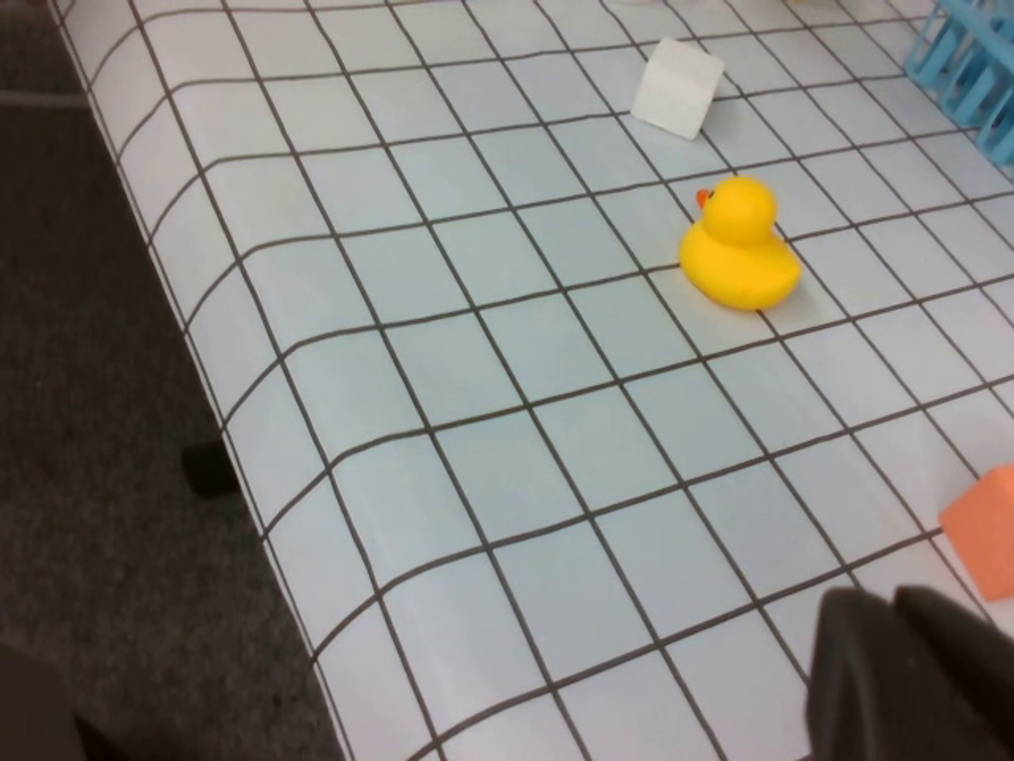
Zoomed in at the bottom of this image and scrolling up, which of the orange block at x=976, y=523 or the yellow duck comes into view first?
The orange block.
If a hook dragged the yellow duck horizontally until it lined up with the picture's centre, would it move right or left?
Left.
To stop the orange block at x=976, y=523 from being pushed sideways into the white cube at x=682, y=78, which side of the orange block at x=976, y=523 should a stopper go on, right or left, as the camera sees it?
Left.
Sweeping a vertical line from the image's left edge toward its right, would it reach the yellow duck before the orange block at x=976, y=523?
Yes.
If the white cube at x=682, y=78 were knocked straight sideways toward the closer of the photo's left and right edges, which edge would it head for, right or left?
Right.
